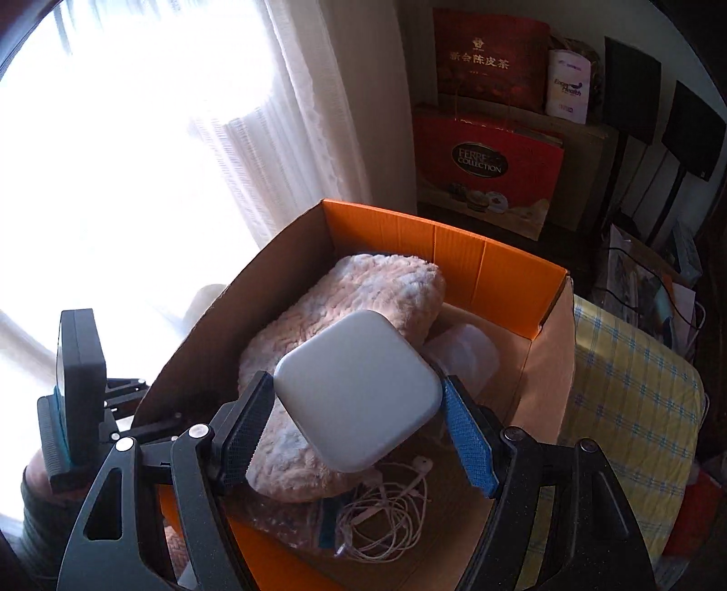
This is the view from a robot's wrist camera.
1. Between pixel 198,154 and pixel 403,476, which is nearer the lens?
pixel 403,476
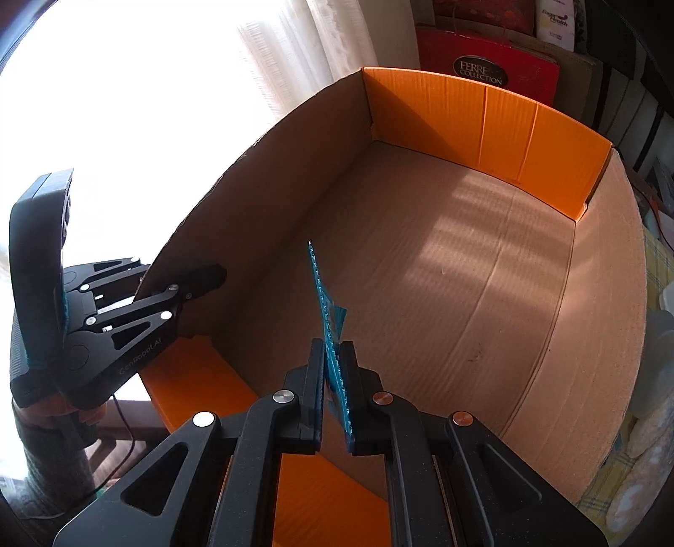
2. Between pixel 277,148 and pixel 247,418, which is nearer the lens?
pixel 247,418
